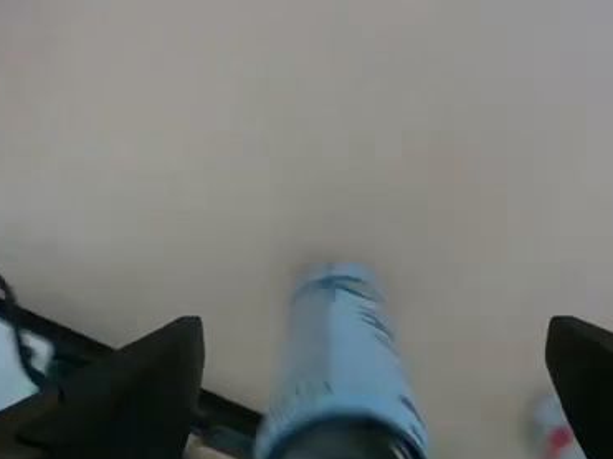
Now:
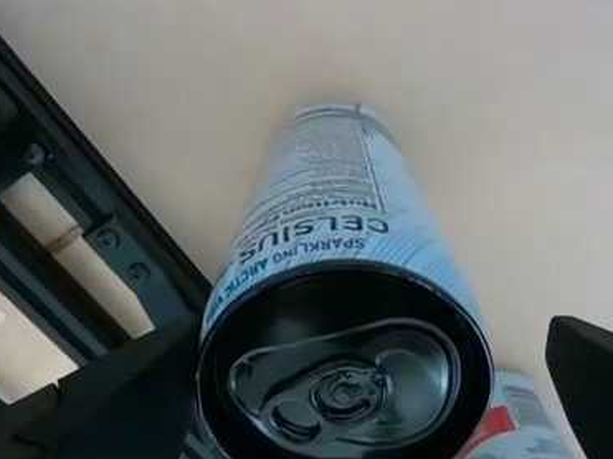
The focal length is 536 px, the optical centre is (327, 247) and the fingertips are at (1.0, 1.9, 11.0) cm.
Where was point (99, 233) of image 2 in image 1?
[211, 435]
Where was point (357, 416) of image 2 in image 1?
out of view
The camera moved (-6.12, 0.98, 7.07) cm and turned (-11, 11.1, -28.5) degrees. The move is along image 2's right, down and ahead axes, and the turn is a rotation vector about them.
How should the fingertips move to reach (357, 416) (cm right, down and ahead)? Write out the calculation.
Match in image 1: out of view, so can't triangulate
Depth by eye ~ 9.3 cm
Right of the camera = (x - centre x) * depth / focal length = (357 - 327) * 9.3 / 536 = 0.5 cm
Down from the camera = (y - centre y) * depth / focal length = (416 - 247) * 9.3 / 536 = 2.9 cm
From the fingertips = (right, down, depth) - fingertips = (0.5, 2.9, 9.3) - (1.0, 1.9, 11.0) = (-0.5, 1.0, -1.7) cm
Between the fingers? yes
